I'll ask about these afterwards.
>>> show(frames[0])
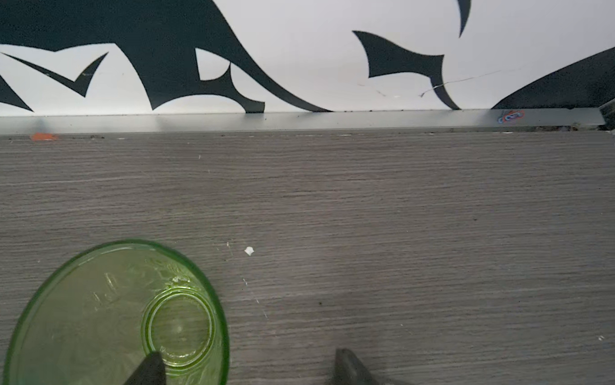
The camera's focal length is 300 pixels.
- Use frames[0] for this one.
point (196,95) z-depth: 0.288 metres
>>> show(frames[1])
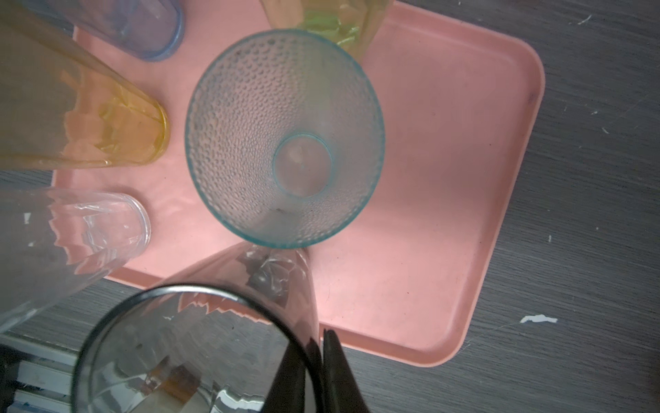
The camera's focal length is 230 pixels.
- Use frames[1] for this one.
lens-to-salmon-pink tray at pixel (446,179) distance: 0.204 metres
